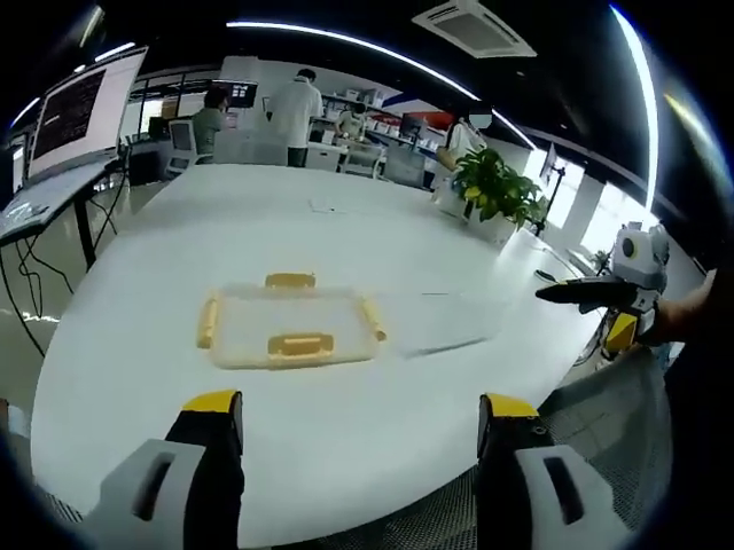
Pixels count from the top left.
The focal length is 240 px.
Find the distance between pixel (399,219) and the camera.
27.6 in

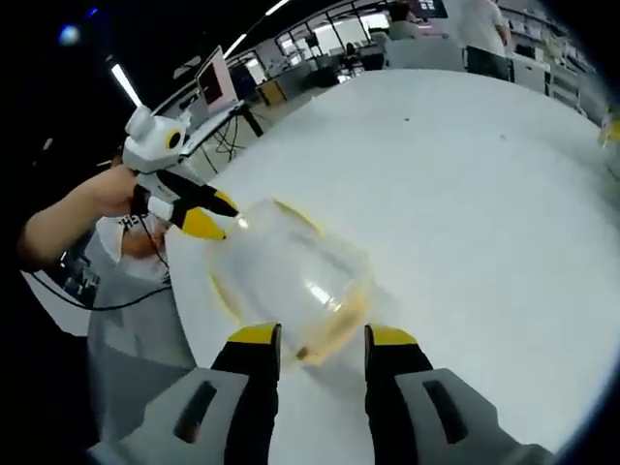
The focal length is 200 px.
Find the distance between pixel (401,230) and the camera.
8.9 in

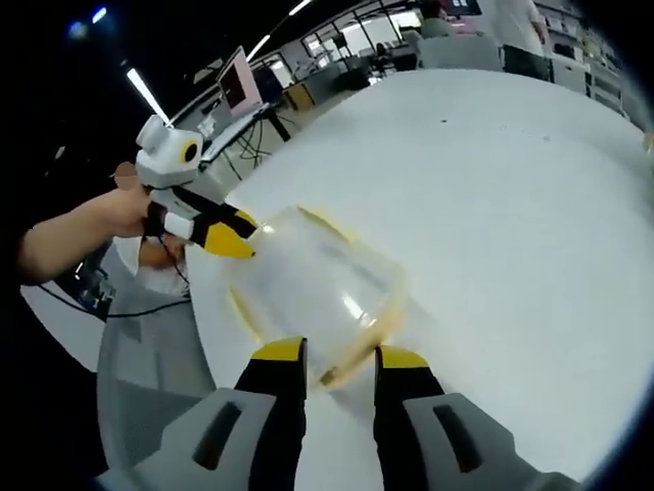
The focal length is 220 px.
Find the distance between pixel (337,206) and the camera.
12.6 in

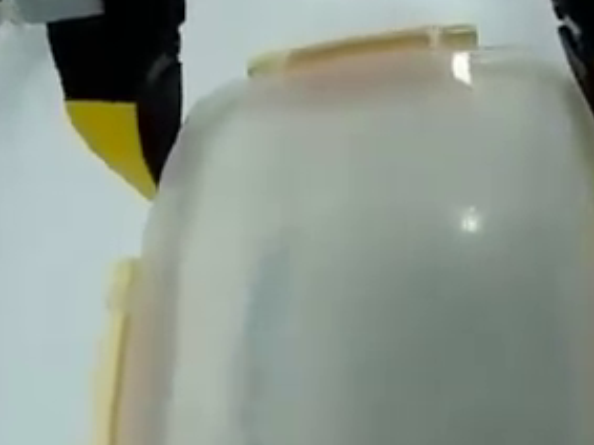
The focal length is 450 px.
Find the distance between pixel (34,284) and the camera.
9.8 in

